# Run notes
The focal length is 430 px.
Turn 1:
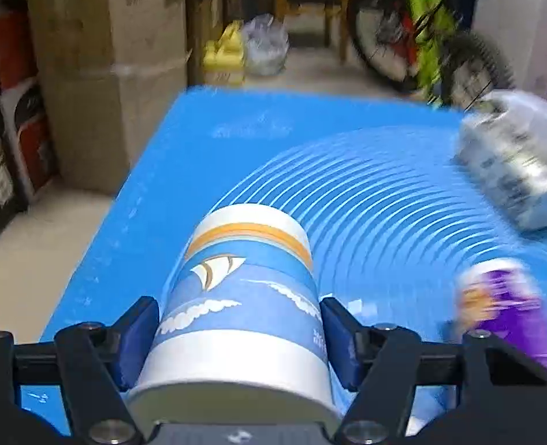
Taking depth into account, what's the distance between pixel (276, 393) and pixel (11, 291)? I'd say 91.4 cm.
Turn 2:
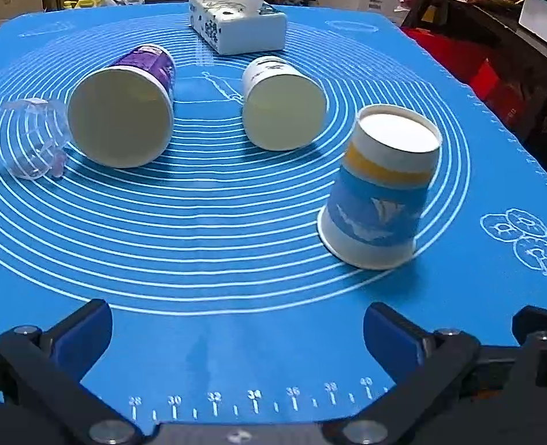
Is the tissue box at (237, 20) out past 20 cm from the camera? yes
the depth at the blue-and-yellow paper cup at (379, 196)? The depth is 23.0 cm.
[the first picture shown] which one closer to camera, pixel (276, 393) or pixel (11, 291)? Going with pixel (276, 393).
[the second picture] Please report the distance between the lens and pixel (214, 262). It's 25.2 cm away.
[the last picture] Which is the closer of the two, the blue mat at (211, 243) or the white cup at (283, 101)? The blue mat, it seems.
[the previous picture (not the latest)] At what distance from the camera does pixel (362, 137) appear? About 45.0 cm from the camera.
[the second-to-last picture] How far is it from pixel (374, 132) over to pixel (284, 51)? Estimated: 134.3 cm.
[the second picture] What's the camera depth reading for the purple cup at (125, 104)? Somewhere near 27.7 cm.
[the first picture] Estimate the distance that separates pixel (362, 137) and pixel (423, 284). It comes to 20.7 cm.
